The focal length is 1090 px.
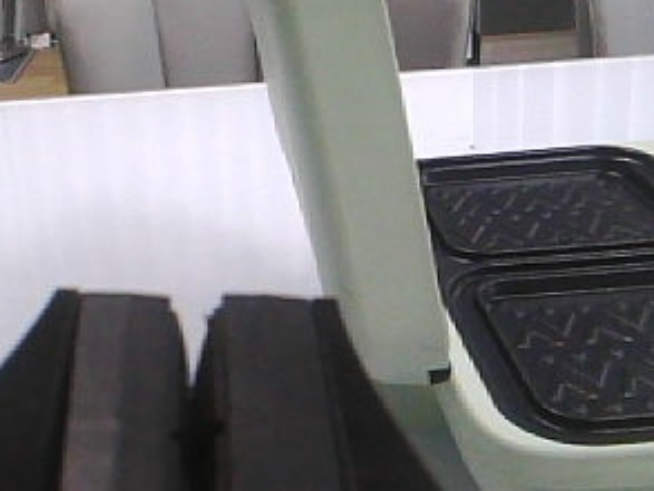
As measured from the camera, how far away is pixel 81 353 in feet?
0.336

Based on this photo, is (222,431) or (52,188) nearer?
(222,431)

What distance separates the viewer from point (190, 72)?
1.352 m

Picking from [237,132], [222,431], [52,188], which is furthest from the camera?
[237,132]

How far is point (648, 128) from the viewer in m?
0.788

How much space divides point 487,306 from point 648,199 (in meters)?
0.137

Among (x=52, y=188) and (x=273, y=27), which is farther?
(x=52, y=188)

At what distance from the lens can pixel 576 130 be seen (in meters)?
0.790

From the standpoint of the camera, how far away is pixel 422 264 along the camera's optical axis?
0.325 m

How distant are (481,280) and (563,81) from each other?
466mm

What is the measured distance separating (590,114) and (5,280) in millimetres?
441

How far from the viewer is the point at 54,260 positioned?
0.633 meters

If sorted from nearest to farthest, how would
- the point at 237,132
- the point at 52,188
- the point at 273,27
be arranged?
the point at 273,27 → the point at 52,188 → the point at 237,132

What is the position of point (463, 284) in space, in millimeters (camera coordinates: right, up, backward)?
(55, -15, -462)

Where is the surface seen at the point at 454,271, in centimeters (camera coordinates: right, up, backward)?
(5.2, -1.0, -47.0)

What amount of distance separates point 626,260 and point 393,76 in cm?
21.1

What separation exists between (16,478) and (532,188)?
489mm

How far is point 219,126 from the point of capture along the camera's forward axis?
83.5 cm

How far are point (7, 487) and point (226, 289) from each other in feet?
1.675

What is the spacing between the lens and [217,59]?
136.1cm

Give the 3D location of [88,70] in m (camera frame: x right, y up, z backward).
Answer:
(-0.280, 0.205, -1.256)

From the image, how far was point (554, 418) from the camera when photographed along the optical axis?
376 millimetres
